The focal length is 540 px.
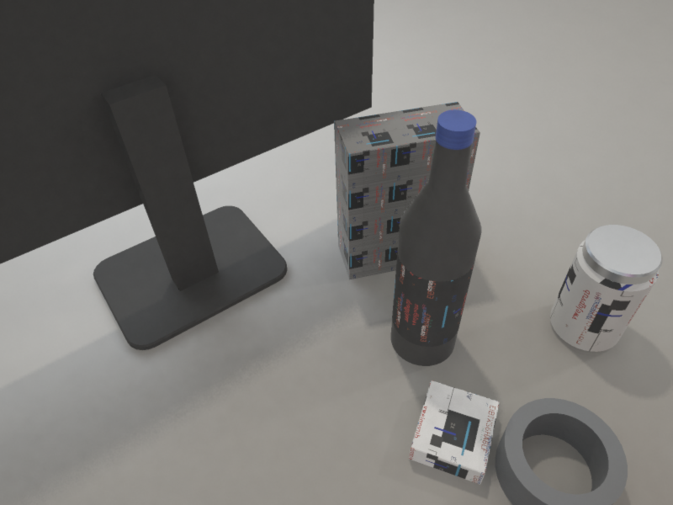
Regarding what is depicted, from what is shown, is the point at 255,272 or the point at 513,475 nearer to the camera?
the point at 513,475

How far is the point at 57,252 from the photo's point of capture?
75.7 cm

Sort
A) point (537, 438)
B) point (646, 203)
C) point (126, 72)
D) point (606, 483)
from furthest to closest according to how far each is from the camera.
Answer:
point (646, 203) > point (537, 438) > point (126, 72) > point (606, 483)

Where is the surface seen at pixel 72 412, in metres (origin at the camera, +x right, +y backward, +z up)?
(-0.287, -0.591, -0.175)

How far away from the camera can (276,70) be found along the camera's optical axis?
0.61m

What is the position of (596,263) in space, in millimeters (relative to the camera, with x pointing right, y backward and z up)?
(261, -543, -11)

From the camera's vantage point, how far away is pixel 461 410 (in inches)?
21.72

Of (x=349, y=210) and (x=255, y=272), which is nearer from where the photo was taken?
(x=349, y=210)

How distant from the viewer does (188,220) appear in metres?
0.63

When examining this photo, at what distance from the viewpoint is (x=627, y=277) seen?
1.739ft

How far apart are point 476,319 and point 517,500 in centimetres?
21.7

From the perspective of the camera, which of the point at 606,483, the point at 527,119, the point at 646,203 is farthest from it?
the point at 527,119

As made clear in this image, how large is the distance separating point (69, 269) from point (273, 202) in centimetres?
29.7

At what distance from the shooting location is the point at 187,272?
26.69 inches

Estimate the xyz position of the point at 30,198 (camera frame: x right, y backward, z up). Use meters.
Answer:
(-0.299, -0.531, 0.053)

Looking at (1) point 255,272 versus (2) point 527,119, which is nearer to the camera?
(1) point 255,272

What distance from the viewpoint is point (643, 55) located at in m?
1.09

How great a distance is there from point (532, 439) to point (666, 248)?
360mm

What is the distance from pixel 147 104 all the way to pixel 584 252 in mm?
460

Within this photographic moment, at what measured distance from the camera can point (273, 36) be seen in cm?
58.1

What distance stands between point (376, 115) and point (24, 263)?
0.52 meters

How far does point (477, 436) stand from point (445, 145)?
29.0 centimetres

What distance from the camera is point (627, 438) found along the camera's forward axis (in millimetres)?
555
